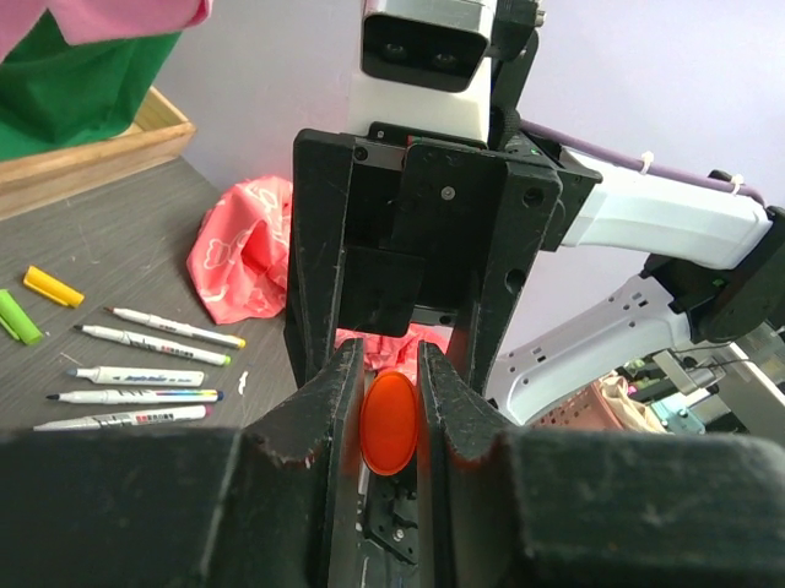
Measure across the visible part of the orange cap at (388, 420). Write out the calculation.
Actual size ≈ 2.6 cm
Endpoints: (388, 371), (388, 474)
Size in the image = 474 − 371 = 103 px
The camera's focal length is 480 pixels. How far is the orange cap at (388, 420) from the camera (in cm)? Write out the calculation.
Distance = focal length × actual size ÷ size in the image = 480 × 2.6 ÷ 103 = 12.1 cm
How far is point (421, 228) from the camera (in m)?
0.201
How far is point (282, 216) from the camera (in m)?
0.567
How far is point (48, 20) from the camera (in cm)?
40.2
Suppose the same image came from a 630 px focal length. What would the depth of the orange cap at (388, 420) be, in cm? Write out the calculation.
Distance = focal length × actual size ÷ size in the image = 630 × 2.6 ÷ 103 = 15.9 cm
